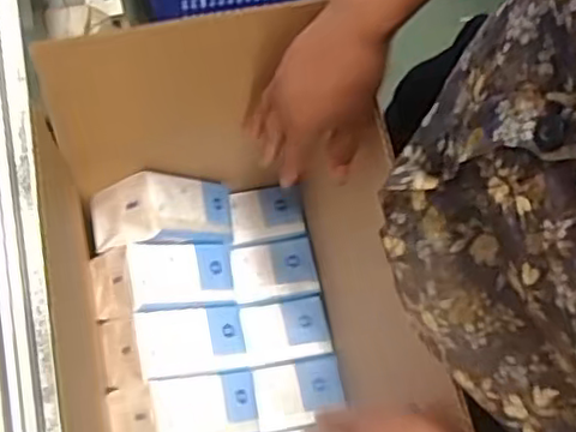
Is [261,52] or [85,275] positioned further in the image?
[85,275]

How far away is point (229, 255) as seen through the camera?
763mm

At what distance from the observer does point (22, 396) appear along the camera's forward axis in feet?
1.61

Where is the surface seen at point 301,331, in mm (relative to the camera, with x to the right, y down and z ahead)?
(11, 122, 796)

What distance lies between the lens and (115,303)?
70.9 cm

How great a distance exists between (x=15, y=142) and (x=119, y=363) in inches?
10.54

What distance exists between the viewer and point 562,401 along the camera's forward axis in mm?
411

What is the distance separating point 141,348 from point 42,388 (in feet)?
0.64

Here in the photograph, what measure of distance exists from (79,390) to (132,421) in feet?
0.37

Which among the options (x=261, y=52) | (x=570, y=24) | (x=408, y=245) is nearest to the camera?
(x=570, y=24)

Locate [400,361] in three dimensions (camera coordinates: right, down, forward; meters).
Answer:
(0.111, 0.150, 0.798)

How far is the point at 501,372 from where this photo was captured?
40.9cm

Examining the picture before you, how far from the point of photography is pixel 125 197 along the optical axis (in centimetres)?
71.2

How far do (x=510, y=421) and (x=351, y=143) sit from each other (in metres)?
0.22

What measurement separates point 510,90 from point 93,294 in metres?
0.54

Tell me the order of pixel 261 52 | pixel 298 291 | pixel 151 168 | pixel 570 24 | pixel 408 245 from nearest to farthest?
pixel 570 24
pixel 408 245
pixel 261 52
pixel 151 168
pixel 298 291

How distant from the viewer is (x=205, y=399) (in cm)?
69.7

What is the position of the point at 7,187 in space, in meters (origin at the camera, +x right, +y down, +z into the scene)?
(-0.207, -0.020, 0.516)

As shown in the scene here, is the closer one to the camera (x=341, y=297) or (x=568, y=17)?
(x=568, y=17)

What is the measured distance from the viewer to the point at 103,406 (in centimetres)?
72.4

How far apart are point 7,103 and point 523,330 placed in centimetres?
38.8

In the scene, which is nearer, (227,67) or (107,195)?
(227,67)

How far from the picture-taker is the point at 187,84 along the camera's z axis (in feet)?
2.00
